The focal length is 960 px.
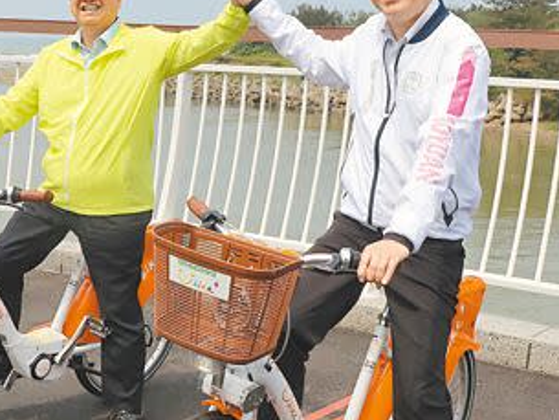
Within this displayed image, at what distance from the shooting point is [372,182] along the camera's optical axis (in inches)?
120

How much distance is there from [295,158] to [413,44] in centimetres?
314

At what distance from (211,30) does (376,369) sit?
4.67 ft

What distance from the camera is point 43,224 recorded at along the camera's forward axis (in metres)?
3.94

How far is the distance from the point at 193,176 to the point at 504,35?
2171 millimetres

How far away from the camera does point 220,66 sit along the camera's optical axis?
6151 mm

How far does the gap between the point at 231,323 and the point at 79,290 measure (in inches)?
74.0

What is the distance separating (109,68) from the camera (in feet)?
12.6

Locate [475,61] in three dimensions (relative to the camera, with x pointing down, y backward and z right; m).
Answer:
(-0.42, -2.84, 0.55)

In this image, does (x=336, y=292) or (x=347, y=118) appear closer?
(x=336, y=292)

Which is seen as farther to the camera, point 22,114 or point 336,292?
point 22,114

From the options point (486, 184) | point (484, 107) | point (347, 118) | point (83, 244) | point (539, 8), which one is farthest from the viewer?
point (539, 8)

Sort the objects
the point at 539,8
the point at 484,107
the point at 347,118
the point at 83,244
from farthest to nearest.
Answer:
1. the point at 539,8
2. the point at 347,118
3. the point at 83,244
4. the point at 484,107

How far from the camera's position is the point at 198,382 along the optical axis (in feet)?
16.0

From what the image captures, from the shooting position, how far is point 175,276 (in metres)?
2.48

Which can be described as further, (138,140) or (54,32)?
(54,32)

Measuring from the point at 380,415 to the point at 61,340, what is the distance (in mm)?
1525

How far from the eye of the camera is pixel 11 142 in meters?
6.90

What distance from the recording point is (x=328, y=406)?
4.66 meters

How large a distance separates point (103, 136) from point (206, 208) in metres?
0.95

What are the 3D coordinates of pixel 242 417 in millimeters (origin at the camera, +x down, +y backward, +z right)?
(596, -2760, -105)

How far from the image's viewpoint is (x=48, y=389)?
4.61 metres

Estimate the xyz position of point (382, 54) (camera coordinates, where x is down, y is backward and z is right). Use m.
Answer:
(-0.48, -3.03, 0.31)
